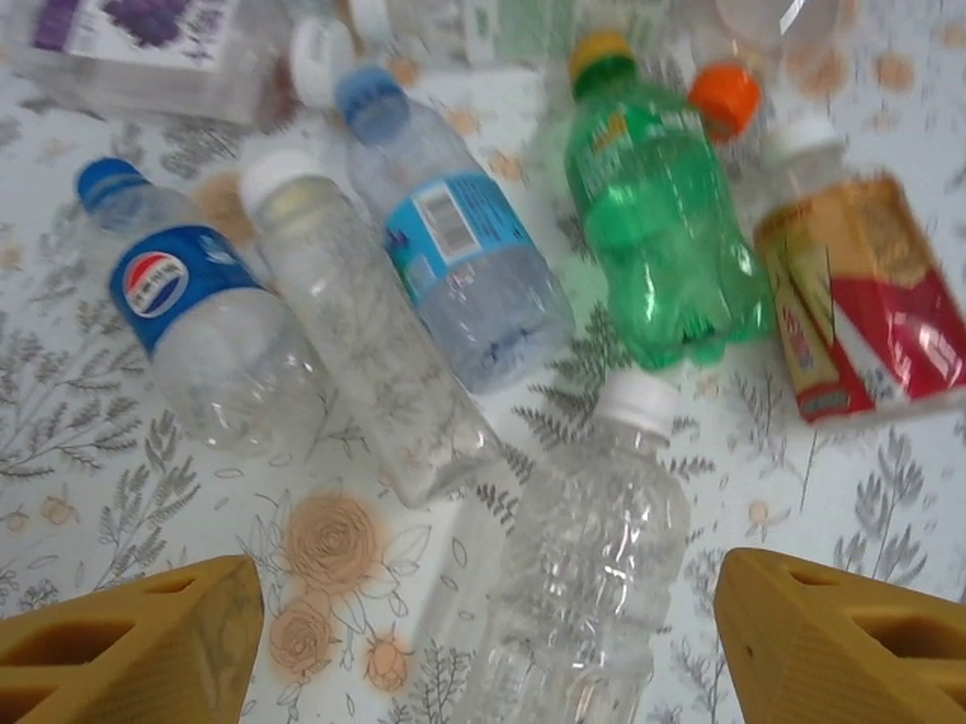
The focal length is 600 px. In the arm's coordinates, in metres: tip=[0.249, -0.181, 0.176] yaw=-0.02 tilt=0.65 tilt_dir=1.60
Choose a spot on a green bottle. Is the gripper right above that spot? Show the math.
Green bottle: at (689, 287)
Spot straight below the gripper: (504, 519)
Gap right in the picture ≈ 0.071 m
Gap up in the picture ≈ 0.086 m
Picture right, in the arm's axes = (cos(yaw), sin(yaw)) = (cos(-0.02), sin(-0.02)) = (1.000, -0.020)
Picture up, in the arm's axes = (-sin(yaw), cos(yaw)) = (0.020, 1.000)
Move = gap right × picture right + gap up × picture up = 0.071 × (1.000, -0.020) + 0.086 × (0.020, 1.000) = (0.073, 0.085) m
Goal = tip + move = (0.249, -0.181) + (0.073, 0.085) = (0.322, -0.096) m
Distance to move = √(0.073² + 0.085²) = 0.112 m
Lined up (within 0.02 m)? 0.112 ≥ 0.02, so no
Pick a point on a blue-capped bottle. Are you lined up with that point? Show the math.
Blue-capped bottle: at (488, 297)
Spot straight below the gripper: (504, 519)
Gap right in the picture ≈ -0.004 m
Gap up in the picture ≈ 0.080 m
Picture right, in the arm's axes = (cos(yaw), sin(yaw)) = (cos(-0.02), sin(-0.02)) = (1.000, -0.020)
Picture up, in the arm's axes = (-sin(yaw), cos(yaw)) = (0.020, 1.000)
Move = gap right × picture right + gap up × picture up = -0.004 × (1.000, -0.020) + 0.080 × (0.020, 1.000) = (-0.002, 0.080) m
Goal = tip + move = (0.249, -0.181) + (-0.002, 0.080) = (0.247, -0.101) m
Distance to move = √((-0.002)² + 0.080²) = 0.080 m
Lined up (within 0.02 m)? 0.080 ≥ 0.02, so no
